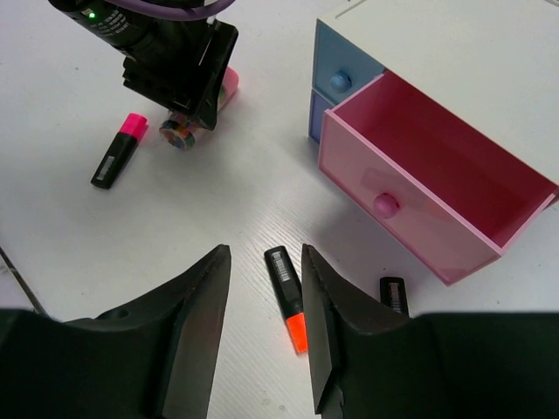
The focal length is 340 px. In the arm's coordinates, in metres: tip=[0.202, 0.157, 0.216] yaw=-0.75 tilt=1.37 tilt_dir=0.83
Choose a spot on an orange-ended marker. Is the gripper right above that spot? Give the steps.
Orange-ended marker: pixel (286, 283)
Spot straight below the gripper: (278, 329)
Gap right in the picture: about 0.008 m
Gap up in the picture: about 0.041 m
Picture right, in the arm's axes = (cos(yaw), sin(yaw)) = (cos(-0.75), sin(-0.75)) = (0.732, -0.682)
Picture up, in the arm's axes = (-sin(yaw), cos(yaw)) = (0.682, 0.732)
Move = gap right * picture right + gap up * picture up = 0.008 * (0.732, -0.682) + 0.041 * (0.682, 0.732) = (0.034, 0.025) m
Goal = tip + move = (0.202, 0.157) + (0.034, 0.025) = (0.236, 0.182) m
Length of the move = sqrt(0.034^2 + 0.025^2) = 0.042 m
Lined up (within 0.02 m)? 0.042 >= 0.02, so no
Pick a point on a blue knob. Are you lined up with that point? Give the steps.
Blue knob: pixel (341, 82)
Spot straight below the gripper: (278, 329)
Gap right in the picture: about 0.058 m
Gap up in the picture: about 0.193 m
Picture right, in the arm's axes = (cos(yaw), sin(yaw)) = (cos(-0.75), sin(-0.75)) = (0.732, -0.682)
Picture up, in the arm's axes = (-sin(yaw), cos(yaw)) = (0.682, 0.732)
Move = gap right * picture right + gap up * picture up = 0.058 * (0.732, -0.682) + 0.193 * (0.682, 0.732) = (0.174, 0.102) m
Goal = tip + move = (0.202, 0.157) + (0.174, 0.102) = (0.376, 0.259) m
Length of the move = sqrt(0.174^2 + 0.102^2) = 0.202 m
Lined up (within 0.02 m)? 0.202 >= 0.02, so no
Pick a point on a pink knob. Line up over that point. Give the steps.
Pink knob: pixel (385, 204)
Spot straight below the gripper: (278, 329)
Gap right in the picture: about 0.081 m
Gap up in the picture: about 0.069 m
Picture right, in the arm's axes = (cos(yaw), sin(yaw)) = (cos(-0.75), sin(-0.75)) = (0.732, -0.682)
Picture up, in the arm's axes = (-sin(yaw), cos(yaw)) = (0.682, 0.732)
Move = gap right * picture right + gap up * picture up = 0.081 * (0.732, -0.682) + 0.069 * (0.682, 0.732) = (0.106, -0.005) m
Goal = tip + move = (0.202, 0.157) + (0.106, -0.005) = (0.308, 0.152) m
Length of the move = sqrt(0.106^2 + (-0.005)^2) = 0.106 m
Lined up already (within 0.02 m)? 0.106 >= 0.02, so no
